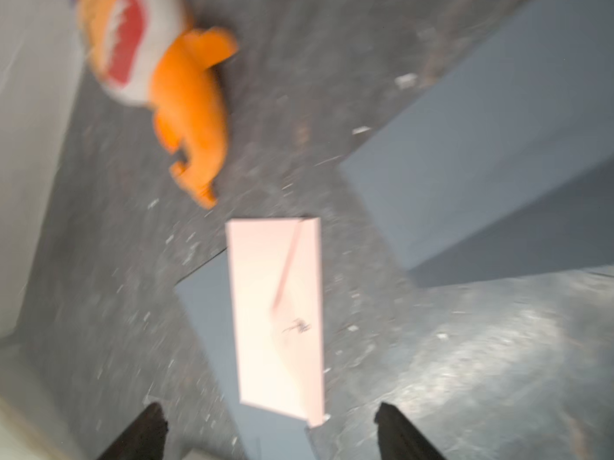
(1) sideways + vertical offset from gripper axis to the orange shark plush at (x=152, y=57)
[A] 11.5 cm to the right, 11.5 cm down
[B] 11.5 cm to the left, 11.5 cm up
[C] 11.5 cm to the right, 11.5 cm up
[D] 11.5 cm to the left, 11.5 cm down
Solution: B
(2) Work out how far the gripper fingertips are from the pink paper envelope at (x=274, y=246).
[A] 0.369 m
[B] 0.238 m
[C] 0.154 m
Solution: B
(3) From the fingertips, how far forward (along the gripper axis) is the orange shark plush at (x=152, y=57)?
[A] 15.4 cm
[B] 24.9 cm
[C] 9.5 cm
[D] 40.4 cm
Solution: B
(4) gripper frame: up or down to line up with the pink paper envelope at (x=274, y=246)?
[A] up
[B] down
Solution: B
